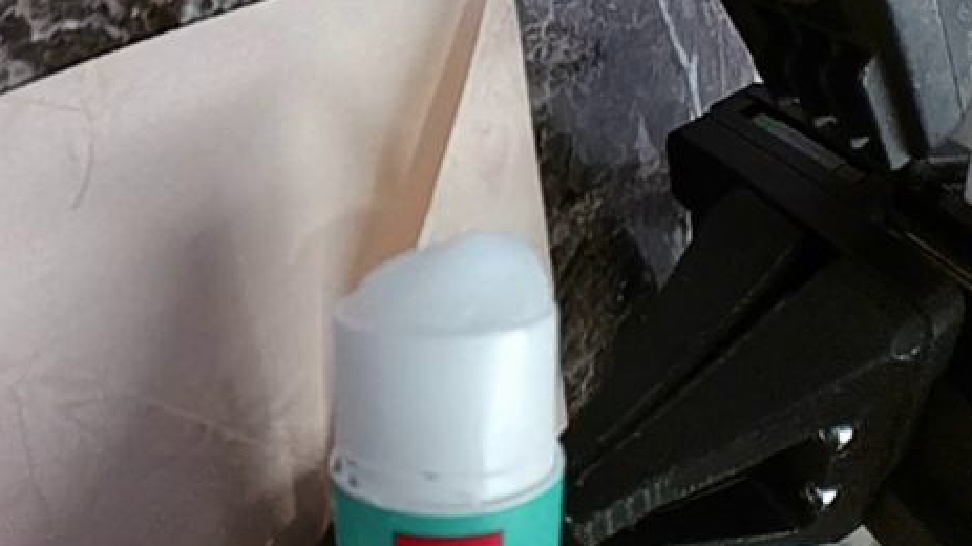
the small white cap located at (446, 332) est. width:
2 cm
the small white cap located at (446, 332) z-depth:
6 cm
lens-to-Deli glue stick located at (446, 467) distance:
6 cm
